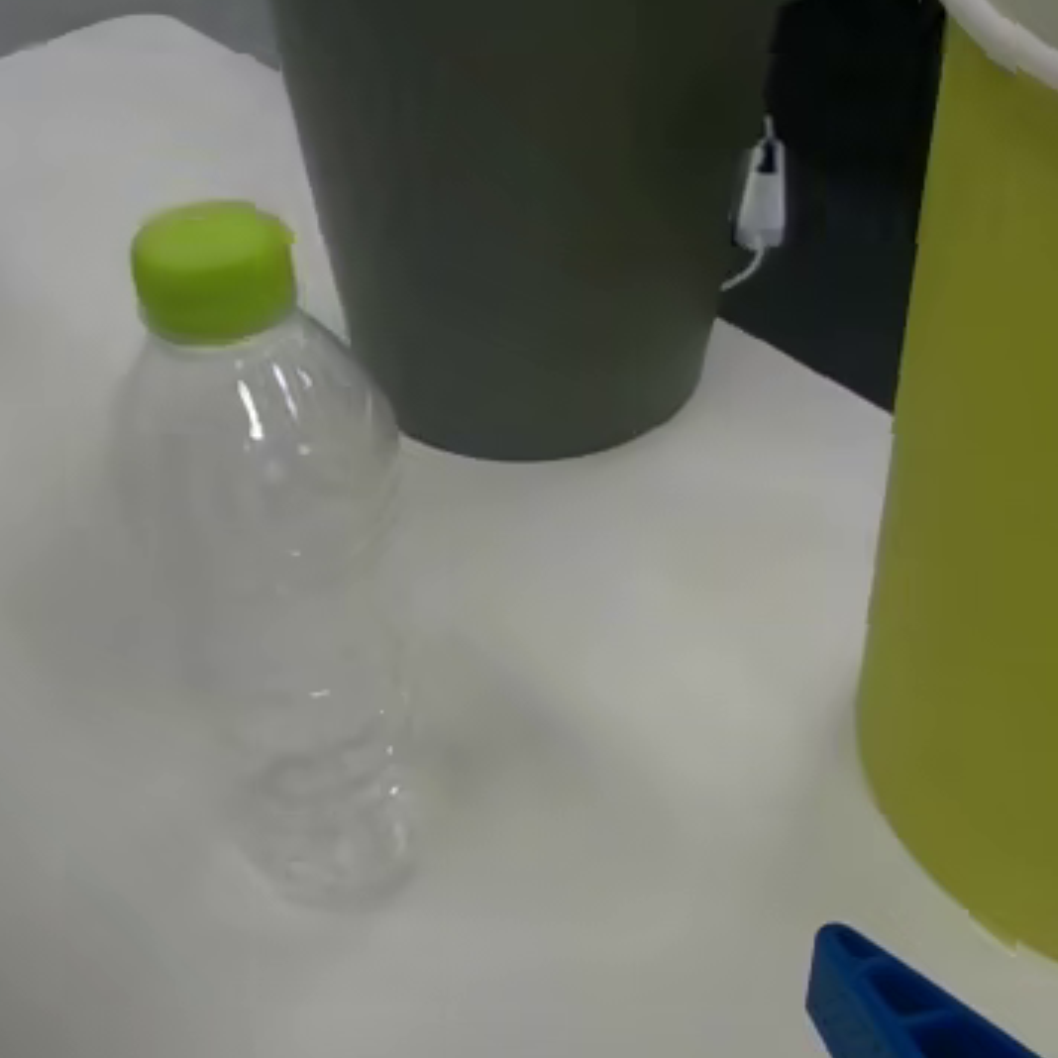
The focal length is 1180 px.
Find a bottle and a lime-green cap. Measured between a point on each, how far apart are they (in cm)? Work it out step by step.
Bottle: pixel (265, 488), depth ≈ 23.9 cm
Lime-green cap: pixel (203, 271), depth ≈ 21.6 cm
Offset in the image plane ≈ 3.9 cm
Depth offset = 23.9 - 21.6 = 2.3 cm
Distance = √(offset in the image plane² + depth offset²) = √(3.9² + 2.3²) = 4.5 cm
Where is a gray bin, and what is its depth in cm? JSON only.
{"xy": [524, 19], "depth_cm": 34.2}
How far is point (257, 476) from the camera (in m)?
0.237
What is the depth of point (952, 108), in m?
0.226
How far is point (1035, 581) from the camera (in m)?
0.250
